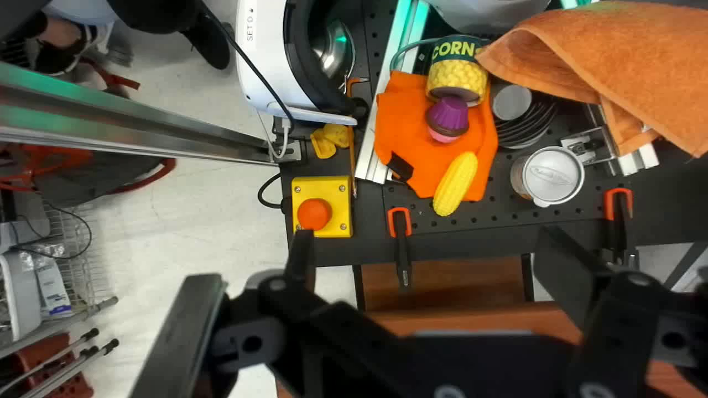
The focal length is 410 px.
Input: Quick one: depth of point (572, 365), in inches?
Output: 3.0 in
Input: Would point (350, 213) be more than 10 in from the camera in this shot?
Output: Yep
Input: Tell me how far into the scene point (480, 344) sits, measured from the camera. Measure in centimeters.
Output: 9.3 cm
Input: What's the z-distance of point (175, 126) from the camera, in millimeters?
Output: 316 mm
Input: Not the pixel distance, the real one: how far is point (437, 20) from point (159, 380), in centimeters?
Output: 51.7 cm
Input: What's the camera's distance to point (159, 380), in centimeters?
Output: 8.1 cm
